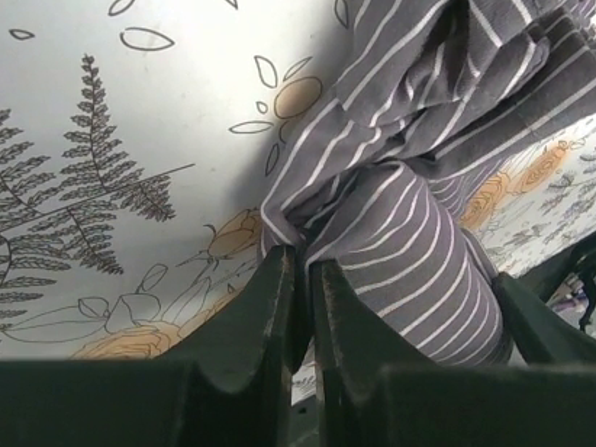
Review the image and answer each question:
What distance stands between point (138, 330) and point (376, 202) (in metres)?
0.078

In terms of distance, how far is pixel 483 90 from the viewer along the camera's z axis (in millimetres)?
113

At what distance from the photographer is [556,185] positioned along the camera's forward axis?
270 millimetres

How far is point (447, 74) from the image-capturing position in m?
0.112

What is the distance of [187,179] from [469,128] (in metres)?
0.065

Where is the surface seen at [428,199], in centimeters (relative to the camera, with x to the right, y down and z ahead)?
(3.3, -0.6, 14.3)

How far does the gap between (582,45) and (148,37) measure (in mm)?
83

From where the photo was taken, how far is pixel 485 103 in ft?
0.377

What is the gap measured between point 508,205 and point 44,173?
20.4 centimetres

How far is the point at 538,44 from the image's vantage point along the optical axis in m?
0.108

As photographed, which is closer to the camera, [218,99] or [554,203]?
[218,99]

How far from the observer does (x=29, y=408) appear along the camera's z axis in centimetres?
3.3

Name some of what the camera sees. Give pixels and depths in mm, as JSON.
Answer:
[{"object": "cloth", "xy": [479, 28], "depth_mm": 102}]

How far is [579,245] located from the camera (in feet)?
1.293

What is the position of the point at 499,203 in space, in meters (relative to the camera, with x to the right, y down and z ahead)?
(0.088, -0.009, 0.246)

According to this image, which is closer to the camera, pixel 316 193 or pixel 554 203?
pixel 316 193

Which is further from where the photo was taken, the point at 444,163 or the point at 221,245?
the point at 221,245

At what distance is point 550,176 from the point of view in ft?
0.842
